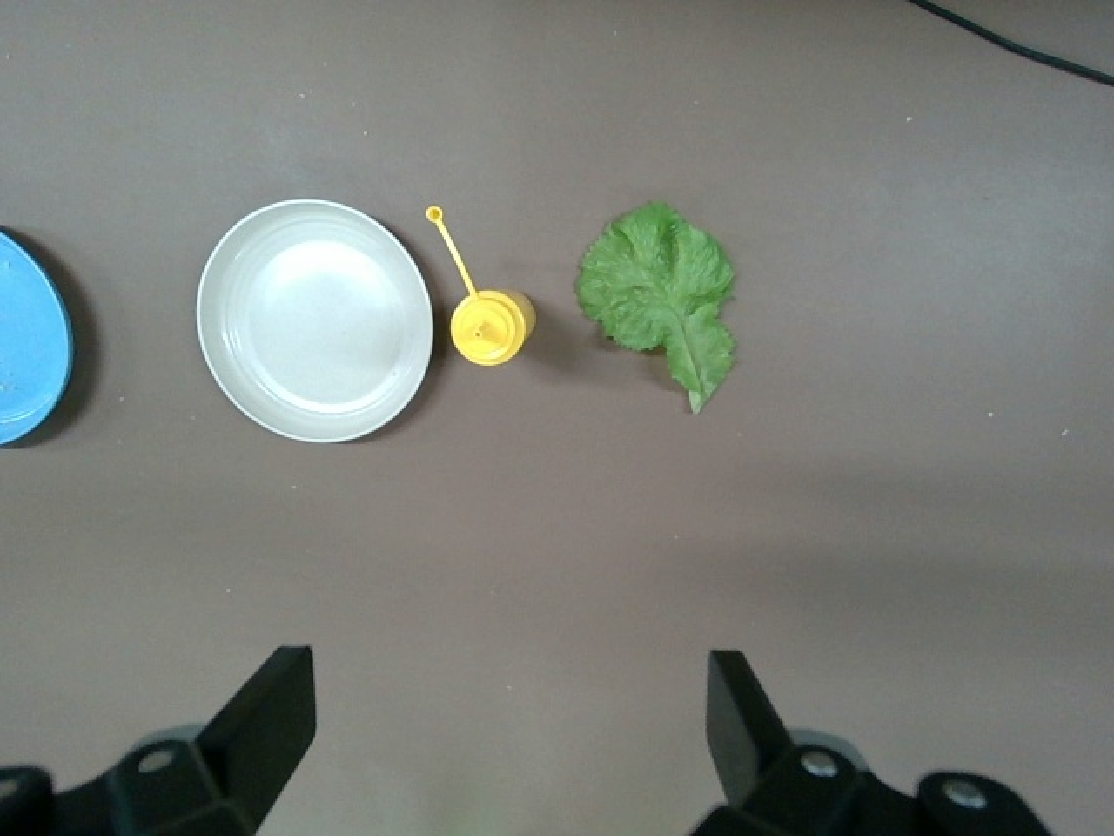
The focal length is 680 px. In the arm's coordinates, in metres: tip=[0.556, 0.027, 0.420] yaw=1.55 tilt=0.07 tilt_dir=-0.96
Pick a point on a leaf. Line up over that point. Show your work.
Leaf: at (655, 283)
Going straight down, the gripper lands at: (571, 413)
Offset right in the picture ≈ 0.069 m
Offset up in the picture ≈ 0.108 m
Picture right, in the arm's axes = (cos(yaw), sin(yaw)) = (cos(1.55), sin(1.55)) = (0.021, 1.000)
Picture up, in the arm's axes = (-sin(yaw), cos(yaw)) = (-1.000, 0.021)
Move = offset right × picture right + offset up × picture up = 0.069 × (0.021, 1.000) + 0.108 × (-1.000, 0.021) = (-0.107, 0.071) m
Target = tip + move = (0.556, 0.027) + (-0.107, 0.071) = (0.449, 0.098) m
Length of the move = √((-0.107)² + 0.071²) = 0.128 m
Lined up before the move (within 0.02 m)? 0.128 ≥ 0.02, so no
